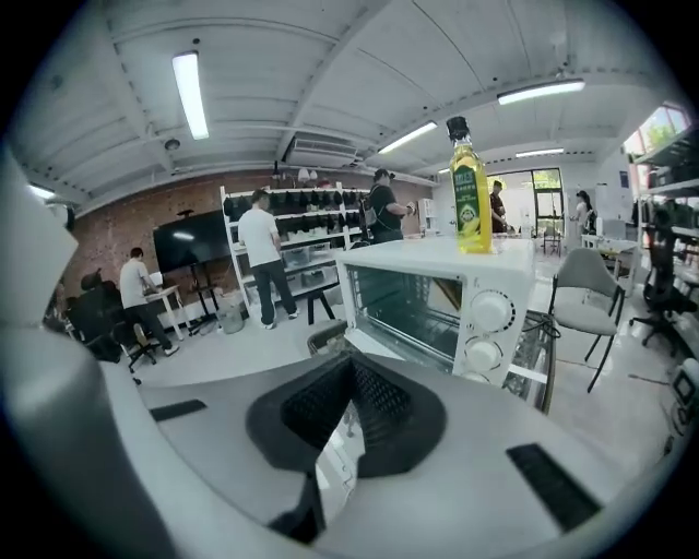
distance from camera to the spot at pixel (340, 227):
307 centimetres
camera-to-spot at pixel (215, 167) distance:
209 centimetres
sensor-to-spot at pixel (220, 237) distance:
205 centimetres
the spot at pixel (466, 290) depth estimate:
18 centimetres
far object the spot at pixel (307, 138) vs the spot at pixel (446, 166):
the spot at pixel (446, 166)
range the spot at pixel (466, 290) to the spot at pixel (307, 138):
324 centimetres
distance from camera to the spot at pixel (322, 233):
290 centimetres
